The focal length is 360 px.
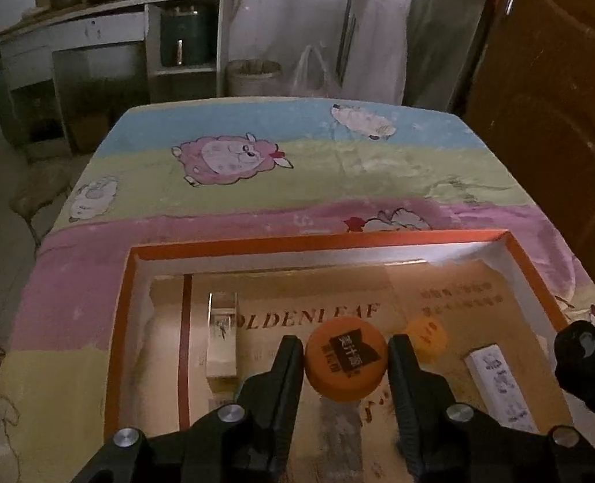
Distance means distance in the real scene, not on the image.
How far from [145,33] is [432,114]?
1325 millimetres

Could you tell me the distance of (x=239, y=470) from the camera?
0.063 metres

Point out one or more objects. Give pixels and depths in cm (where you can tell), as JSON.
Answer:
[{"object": "black label", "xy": [344, 359], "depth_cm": 11.3}, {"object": "cartoon sheep cloth", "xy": [235, 155], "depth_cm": 38.0}, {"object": "white box", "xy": [499, 383], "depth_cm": 18.4}, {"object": "orange-rimmed cardboard tray", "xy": [316, 244], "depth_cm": 25.0}, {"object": "clear grey block", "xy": [341, 445]}, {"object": "gold block", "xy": [222, 341], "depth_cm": 19.4}]

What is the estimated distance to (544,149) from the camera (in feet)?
2.114

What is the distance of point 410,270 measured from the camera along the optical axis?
10.49 inches

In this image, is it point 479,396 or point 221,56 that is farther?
point 221,56

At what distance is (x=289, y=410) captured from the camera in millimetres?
84

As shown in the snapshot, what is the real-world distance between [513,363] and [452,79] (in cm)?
119.8

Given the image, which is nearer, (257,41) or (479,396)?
(479,396)

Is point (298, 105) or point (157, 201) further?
point (298, 105)

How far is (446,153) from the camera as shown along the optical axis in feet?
1.400

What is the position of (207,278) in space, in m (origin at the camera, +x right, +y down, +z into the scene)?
(-0.066, 0.026, 0.251)

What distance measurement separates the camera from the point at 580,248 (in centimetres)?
53.8

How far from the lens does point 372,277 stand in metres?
0.261

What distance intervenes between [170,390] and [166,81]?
161.1 cm

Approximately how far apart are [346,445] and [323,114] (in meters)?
0.422

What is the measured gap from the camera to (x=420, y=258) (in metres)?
0.272

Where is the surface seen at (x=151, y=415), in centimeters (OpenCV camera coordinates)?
(-8.8, 9.8, 17.7)
